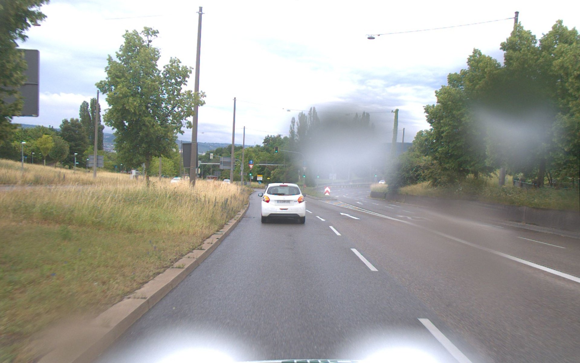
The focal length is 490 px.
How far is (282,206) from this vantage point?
1742 cm

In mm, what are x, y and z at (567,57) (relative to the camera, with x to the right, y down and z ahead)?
(9679, -4093, 17313)

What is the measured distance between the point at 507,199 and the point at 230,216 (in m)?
17.5

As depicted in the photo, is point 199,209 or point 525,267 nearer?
point 525,267

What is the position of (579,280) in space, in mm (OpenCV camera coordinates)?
(4907, 1668, 8411)

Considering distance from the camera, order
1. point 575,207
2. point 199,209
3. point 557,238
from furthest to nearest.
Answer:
point 575,207 → point 557,238 → point 199,209

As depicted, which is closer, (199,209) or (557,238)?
(199,209)

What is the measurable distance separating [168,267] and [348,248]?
16.5ft

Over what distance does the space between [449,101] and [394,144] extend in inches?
1301

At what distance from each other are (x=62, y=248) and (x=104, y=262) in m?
1.68

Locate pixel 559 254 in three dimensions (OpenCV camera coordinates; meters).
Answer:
(6.67, 1.82, 12.32)

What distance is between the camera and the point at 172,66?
2530 centimetres

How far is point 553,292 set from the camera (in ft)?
23.8

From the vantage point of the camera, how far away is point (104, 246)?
30.5ft

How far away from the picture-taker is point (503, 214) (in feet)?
90.1

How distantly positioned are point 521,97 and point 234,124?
44585 mm

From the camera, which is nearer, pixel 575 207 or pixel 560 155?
pixel 575 207

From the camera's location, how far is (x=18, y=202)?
484 inches

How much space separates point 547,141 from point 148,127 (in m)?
19.8

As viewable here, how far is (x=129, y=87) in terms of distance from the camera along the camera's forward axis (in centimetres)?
2345

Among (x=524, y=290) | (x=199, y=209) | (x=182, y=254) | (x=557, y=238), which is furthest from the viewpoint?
(x=557, y=238)

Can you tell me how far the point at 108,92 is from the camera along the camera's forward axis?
2392cm

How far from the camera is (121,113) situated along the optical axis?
23169 mm
